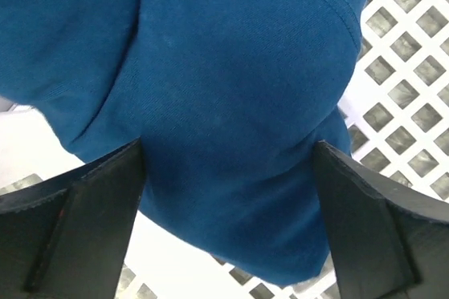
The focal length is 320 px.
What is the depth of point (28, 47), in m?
0.11
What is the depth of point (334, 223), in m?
0.12
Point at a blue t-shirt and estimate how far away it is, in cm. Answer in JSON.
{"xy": [228, 35], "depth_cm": 12.3}
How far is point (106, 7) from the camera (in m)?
0.12
